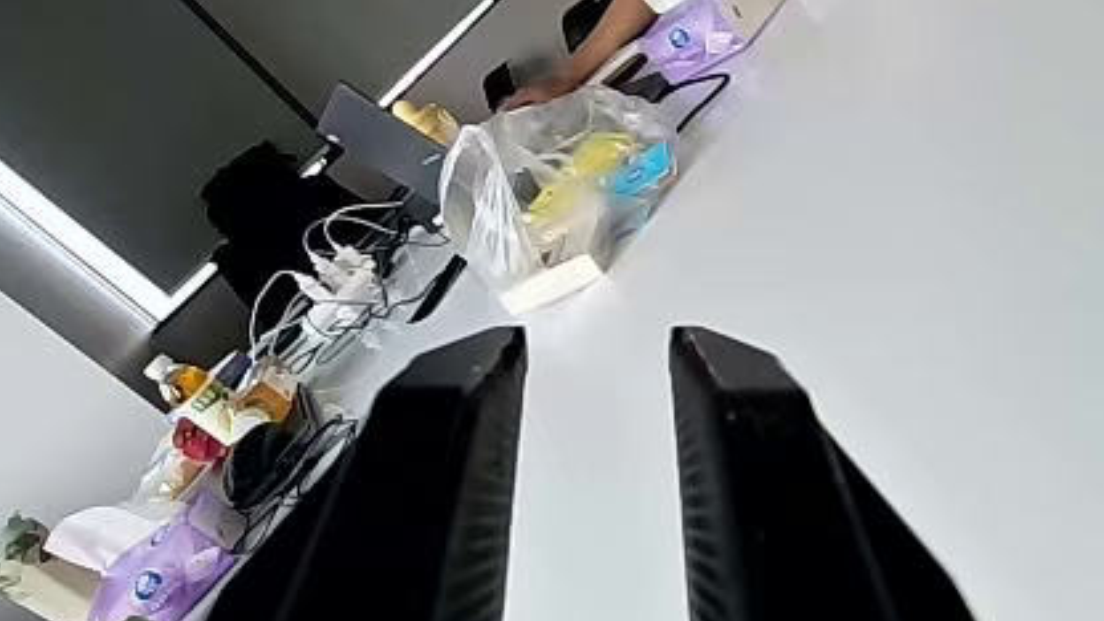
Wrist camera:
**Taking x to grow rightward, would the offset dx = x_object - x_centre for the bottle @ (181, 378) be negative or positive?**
negative

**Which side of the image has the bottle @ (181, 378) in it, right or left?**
left

